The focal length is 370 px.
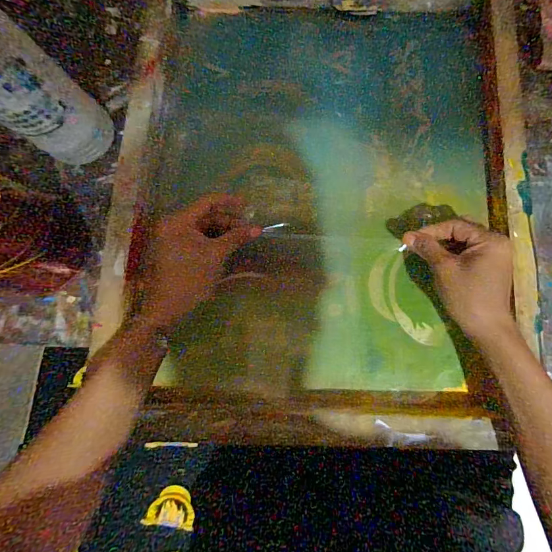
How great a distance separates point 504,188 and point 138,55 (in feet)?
1.512

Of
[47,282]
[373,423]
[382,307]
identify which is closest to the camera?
[373,423]

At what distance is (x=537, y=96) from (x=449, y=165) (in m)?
0.144

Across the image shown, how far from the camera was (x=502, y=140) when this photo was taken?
37.7 centimetres

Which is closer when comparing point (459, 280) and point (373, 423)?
point (459, 280)

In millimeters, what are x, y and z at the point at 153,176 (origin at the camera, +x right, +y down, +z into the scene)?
(-133, -116, 424)

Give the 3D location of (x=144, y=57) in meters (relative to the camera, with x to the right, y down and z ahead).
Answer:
(-0.154, -0.268, 0.443)

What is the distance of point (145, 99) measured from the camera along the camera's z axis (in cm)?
43.8

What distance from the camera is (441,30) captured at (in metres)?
0.410

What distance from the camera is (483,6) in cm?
39.2

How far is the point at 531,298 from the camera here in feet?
1.159

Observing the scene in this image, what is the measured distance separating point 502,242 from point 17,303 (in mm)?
524

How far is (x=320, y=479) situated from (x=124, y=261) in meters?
0.308

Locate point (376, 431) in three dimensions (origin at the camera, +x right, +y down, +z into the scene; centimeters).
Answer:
(10.2, 14.7, 36.5)

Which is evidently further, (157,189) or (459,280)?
(157,189)

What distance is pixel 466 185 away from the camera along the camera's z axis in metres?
0.402

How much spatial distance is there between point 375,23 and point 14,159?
0.447 m

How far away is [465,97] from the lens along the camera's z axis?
401 mm

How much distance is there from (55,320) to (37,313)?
2.1 cm

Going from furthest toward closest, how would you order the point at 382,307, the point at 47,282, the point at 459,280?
1. the point at 47,282
2. the point at 382,307
3. the point at 459,280

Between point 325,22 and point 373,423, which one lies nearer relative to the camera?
point 373,423

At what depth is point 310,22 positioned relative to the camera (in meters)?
0.440

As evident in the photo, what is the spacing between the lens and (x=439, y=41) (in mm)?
412
